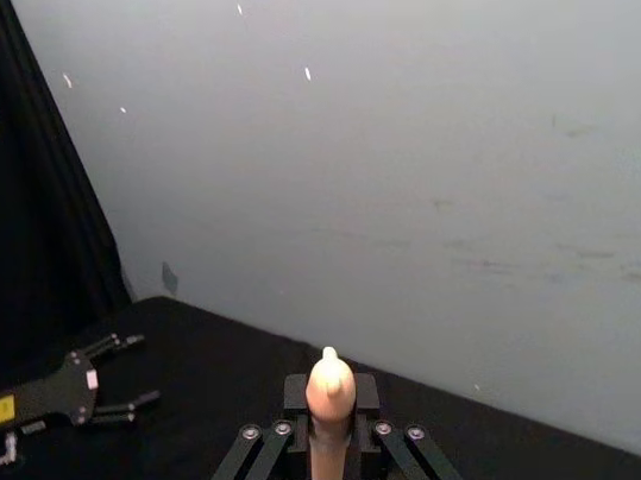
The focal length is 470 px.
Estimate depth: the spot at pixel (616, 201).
about 34.2 cm

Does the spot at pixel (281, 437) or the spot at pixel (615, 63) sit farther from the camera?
the spot at pixel (615, 63)

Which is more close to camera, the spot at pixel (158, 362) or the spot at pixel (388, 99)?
the spot at pixel (388, 99)

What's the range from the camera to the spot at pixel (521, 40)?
about 34.1 cm

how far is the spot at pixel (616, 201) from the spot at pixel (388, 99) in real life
about 20.5 cm

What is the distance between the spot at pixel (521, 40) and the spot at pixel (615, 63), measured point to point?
about 6.4 cm

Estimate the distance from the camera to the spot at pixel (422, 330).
about 51.7 cm

